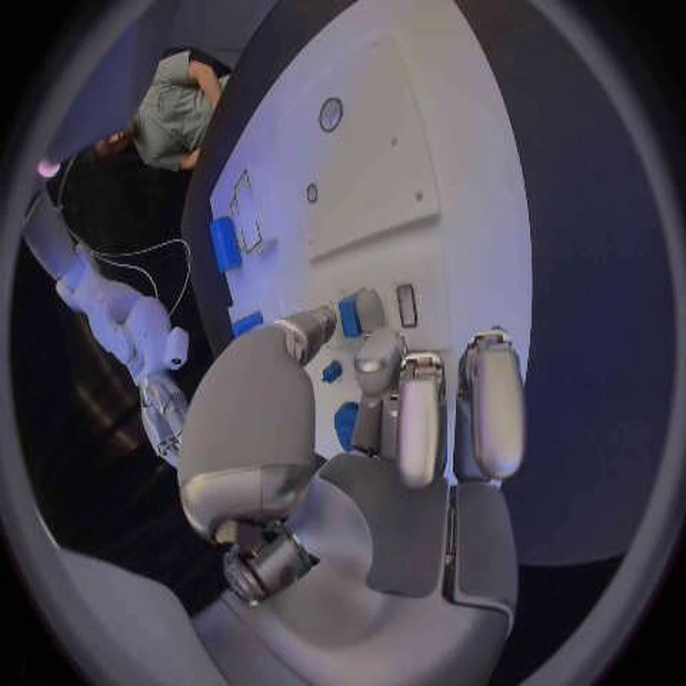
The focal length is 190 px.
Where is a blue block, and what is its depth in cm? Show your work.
Pixel: (227, 250)
Edge pixels: (220, 217), (230, 269)
Span in the image = sqrt((230 - 220)**2 + (269 - 217)**2) = 53 px
Physical span ~ 6.1 cm
Distance = focal length * physical span / span in the image = 190 * 6.1 / 53 = 21.9 cm
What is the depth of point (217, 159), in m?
0.216
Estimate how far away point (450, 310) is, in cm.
11.0
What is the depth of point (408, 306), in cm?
11.9
